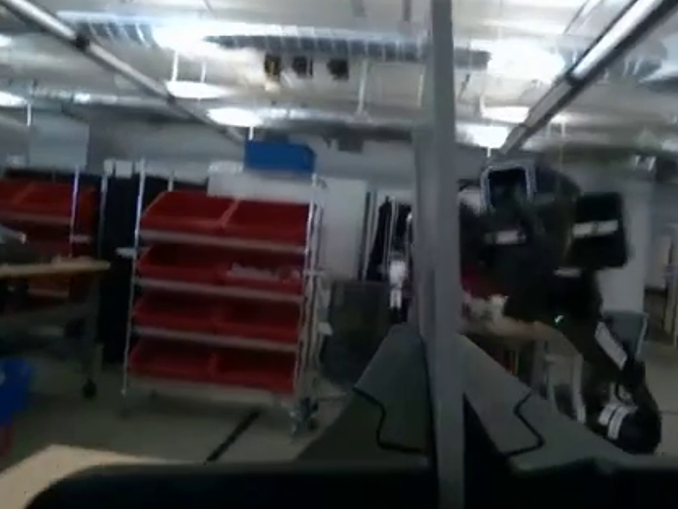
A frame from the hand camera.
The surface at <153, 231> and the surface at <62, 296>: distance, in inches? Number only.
32
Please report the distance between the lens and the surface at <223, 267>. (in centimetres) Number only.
359
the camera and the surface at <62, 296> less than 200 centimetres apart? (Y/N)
N
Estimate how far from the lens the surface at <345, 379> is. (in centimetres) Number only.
360
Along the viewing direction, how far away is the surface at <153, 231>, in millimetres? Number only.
3549
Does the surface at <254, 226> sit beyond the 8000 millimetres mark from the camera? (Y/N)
N
